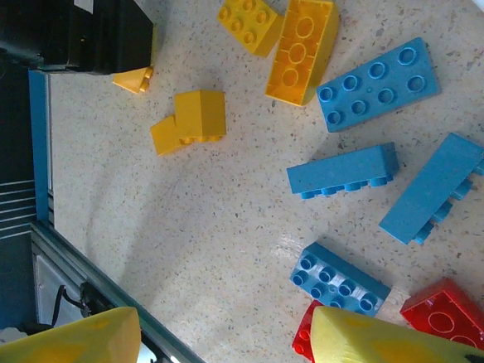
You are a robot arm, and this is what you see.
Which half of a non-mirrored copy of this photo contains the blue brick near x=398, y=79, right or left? Right
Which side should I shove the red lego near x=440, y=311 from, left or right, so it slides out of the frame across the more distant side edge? Right
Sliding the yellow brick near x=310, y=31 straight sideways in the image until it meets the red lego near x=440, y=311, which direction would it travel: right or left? Right
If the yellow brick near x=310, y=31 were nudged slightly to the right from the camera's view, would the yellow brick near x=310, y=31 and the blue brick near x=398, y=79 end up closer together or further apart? Closer together
